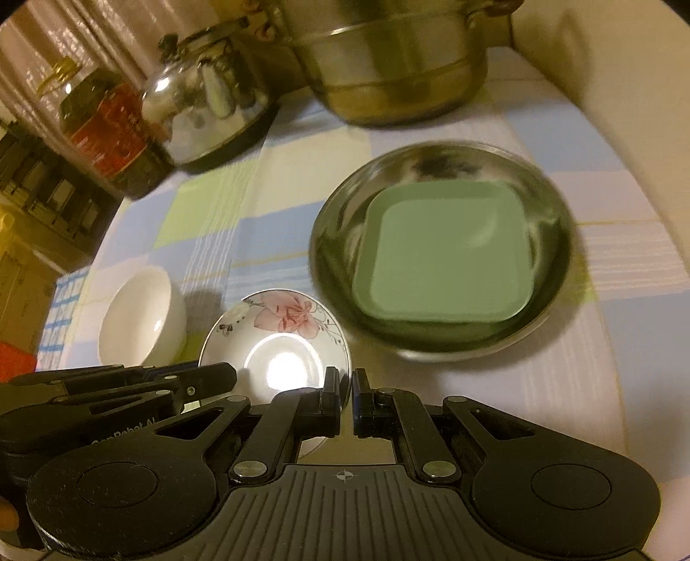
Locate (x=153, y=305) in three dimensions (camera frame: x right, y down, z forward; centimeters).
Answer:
(-21.4, 0.8, 31.8)

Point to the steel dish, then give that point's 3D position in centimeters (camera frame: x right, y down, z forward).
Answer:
(556,259), at (15.2, -2.8, 19.5)

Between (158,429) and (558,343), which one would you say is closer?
(158,429)

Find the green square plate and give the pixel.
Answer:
(443,259)

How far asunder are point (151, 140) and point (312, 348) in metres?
0.57

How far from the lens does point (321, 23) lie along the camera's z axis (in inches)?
10.02

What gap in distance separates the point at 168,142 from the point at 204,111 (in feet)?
0.34

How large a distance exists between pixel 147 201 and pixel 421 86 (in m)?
0.53

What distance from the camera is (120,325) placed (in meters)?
0.31

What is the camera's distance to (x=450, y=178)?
0.911 ft

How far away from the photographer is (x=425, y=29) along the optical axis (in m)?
0.24

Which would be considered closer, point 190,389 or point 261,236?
point 190,389

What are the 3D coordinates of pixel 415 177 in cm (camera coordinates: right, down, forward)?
(6.8, -11.6, 28.9)

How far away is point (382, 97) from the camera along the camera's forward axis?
32.3 centimetres

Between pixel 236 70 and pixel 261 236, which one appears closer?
pixel 261 236

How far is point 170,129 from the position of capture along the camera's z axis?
418 mm

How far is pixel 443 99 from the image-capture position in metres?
0.32

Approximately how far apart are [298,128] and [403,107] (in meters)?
0.18

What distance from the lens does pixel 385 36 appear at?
0.824 ft
